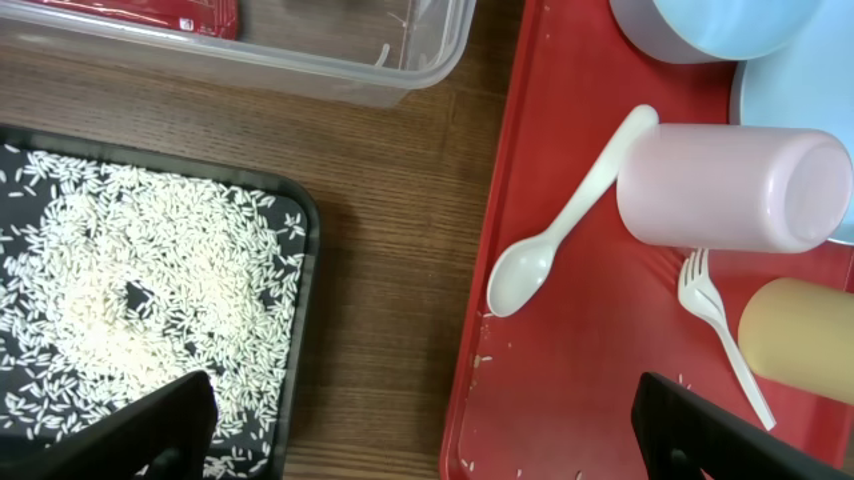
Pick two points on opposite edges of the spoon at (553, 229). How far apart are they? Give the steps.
Actual size ~ 15.9 cm
Edges: (490, 309), (651, 107)
Size in pixels = sqrt((651 - 490)**2 + (309 - 107)**2) = 258 px
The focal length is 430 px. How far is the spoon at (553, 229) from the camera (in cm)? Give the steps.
Distance from the camera = focal length * actual size / size in pixels = 430 * 15.9 / 258 = 26.5 cm
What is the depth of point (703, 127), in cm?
23.6
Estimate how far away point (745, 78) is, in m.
0.271
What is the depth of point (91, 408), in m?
0.230
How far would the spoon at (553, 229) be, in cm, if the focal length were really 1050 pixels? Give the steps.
Distance from the camera = focal length * actual size / size in pixels = 1050 * 15.9 / 258 = 64.7 cm
